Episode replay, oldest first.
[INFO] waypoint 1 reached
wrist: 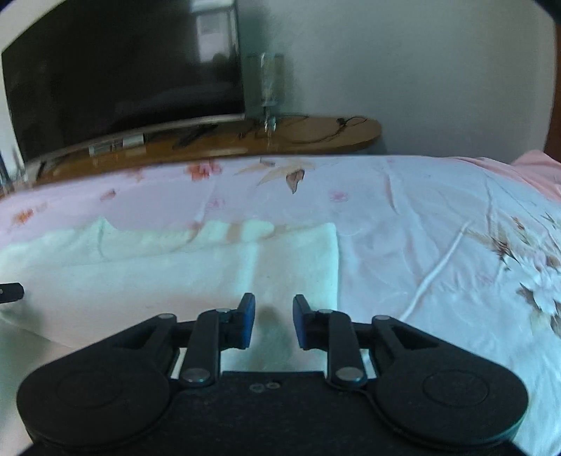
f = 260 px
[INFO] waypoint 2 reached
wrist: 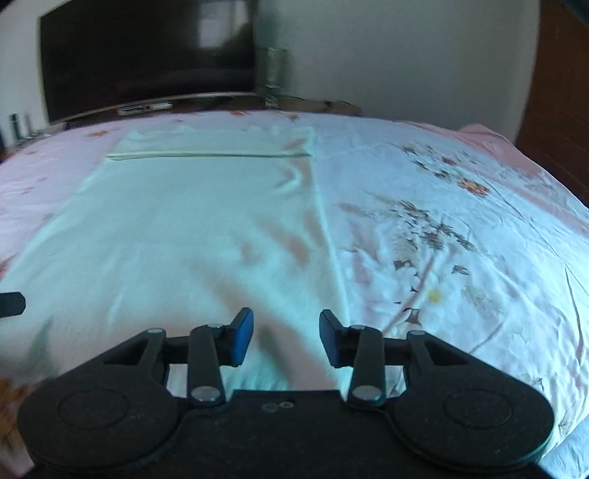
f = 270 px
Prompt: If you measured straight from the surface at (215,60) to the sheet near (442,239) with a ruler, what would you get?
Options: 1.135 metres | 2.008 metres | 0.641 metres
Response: 1.135 metres

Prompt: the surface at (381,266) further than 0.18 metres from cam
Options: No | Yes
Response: Yes

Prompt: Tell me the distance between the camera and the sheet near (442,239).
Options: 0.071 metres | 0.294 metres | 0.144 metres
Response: 0.294 metres

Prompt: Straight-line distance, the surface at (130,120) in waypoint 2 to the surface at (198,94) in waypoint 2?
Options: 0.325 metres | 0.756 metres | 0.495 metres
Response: 0.495 metres

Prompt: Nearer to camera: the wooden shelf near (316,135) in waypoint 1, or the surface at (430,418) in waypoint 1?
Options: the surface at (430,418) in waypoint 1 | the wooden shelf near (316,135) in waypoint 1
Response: the surface at (430,418) in waypoint 1

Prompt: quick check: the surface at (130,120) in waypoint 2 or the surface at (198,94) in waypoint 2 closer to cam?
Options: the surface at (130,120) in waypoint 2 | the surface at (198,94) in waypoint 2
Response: the surface at (130,120) in waypoint 2

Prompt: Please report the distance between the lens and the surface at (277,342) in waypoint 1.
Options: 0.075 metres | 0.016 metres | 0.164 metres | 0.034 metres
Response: 0.164 metres

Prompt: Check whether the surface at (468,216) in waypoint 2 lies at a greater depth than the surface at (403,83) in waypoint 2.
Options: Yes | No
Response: No

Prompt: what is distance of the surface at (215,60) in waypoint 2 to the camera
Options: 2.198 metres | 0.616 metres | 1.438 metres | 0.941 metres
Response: 0.941 metres

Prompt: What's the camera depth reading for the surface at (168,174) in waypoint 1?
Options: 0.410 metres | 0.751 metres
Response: 0.410 metres

